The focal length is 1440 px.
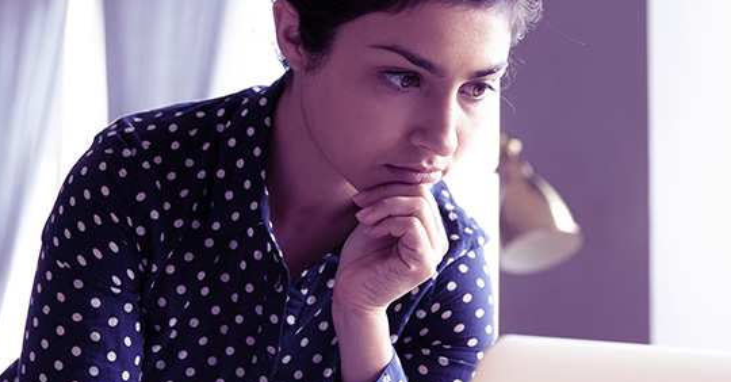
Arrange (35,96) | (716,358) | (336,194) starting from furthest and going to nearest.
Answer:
(35,96) → (336,194) → (716,358)

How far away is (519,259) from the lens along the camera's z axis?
7.91 feet

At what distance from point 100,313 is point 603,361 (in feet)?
1.80

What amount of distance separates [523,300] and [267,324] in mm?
1316

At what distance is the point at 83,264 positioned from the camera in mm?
1201

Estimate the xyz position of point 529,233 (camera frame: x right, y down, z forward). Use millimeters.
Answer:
(269, 70, 2340)

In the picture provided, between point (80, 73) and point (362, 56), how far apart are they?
3600 millimetres

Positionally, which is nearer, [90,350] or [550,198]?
[90,350]

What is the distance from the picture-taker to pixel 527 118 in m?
2.60

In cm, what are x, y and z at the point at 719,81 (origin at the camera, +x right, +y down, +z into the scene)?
(60, -18, 242)

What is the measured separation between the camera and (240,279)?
1.32 metres

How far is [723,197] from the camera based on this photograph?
94.2 inches

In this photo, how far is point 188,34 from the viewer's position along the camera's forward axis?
12.1ft

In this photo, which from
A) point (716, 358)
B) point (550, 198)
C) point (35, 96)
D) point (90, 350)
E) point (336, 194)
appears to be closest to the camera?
point (716, 358)

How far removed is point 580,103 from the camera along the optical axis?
8.20ft

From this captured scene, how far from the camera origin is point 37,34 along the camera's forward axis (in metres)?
4.50

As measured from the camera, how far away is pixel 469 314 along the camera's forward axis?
4.47 ft

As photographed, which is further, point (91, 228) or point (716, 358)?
point (91, 228)

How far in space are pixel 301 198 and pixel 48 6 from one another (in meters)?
3.24

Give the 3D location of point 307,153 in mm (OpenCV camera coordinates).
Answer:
(-54, -35, 1364)

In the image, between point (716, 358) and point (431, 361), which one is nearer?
point (716, 358)

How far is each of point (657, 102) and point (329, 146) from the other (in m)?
1.22

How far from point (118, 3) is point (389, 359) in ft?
9.50
